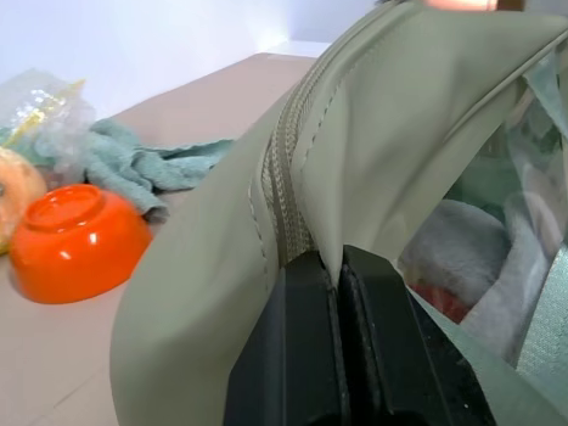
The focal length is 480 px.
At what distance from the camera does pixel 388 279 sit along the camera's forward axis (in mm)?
76

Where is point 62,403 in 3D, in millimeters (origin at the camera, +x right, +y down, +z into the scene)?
(-124, 107, 261)

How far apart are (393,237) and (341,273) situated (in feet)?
0.139

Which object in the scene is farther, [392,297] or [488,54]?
[488,54]

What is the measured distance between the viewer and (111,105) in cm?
67.0

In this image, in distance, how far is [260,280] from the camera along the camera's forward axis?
9.8 centimetres

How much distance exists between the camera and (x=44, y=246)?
1.095 feet

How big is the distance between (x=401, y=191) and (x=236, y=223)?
42mm

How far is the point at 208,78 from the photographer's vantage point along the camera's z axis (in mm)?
773

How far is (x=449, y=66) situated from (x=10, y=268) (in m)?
0.373

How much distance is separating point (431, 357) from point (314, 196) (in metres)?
0.038

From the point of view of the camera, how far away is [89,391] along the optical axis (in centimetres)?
26.6

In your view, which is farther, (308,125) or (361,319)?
(308,125)

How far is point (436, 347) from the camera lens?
6.5 centimetres

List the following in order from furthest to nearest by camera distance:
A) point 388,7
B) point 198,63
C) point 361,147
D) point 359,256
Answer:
point 198,63
point 388,7
point 361,147
point 359,256

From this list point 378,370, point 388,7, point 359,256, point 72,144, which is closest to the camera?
point 378,370

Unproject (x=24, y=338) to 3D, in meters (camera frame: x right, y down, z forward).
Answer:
(-0.171, 0.084, 0.311)

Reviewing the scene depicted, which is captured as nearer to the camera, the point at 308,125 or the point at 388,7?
the point at 308,125

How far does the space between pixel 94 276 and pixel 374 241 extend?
0.278 metres

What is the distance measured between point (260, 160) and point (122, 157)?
37.4cm

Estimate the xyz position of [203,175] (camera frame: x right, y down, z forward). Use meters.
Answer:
(-0.076, -0.035, 0.458)

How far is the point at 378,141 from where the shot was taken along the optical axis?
0.367 ft

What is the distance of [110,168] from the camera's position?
438 millimetres
